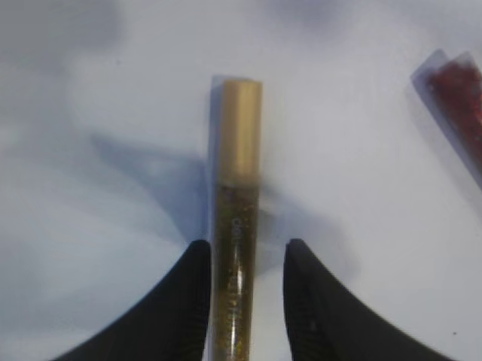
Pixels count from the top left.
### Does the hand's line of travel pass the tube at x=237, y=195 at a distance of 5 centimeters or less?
yes

